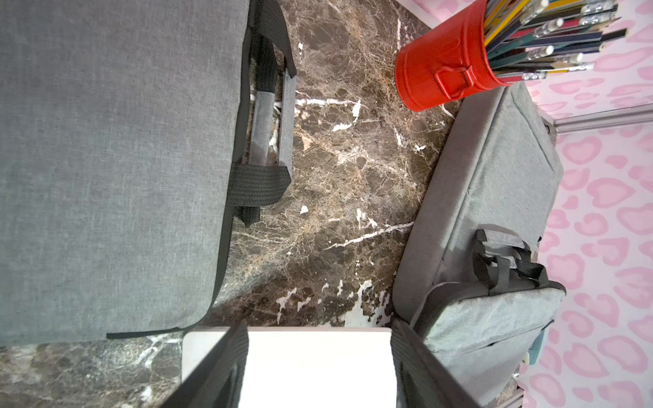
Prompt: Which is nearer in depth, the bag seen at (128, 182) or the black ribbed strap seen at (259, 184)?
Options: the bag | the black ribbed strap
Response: the bag

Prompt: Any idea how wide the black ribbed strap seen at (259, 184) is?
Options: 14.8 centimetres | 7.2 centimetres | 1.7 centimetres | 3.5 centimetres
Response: 3.5 centimetres

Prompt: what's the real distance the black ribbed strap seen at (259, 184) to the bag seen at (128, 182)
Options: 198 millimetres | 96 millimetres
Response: 96 millimetres

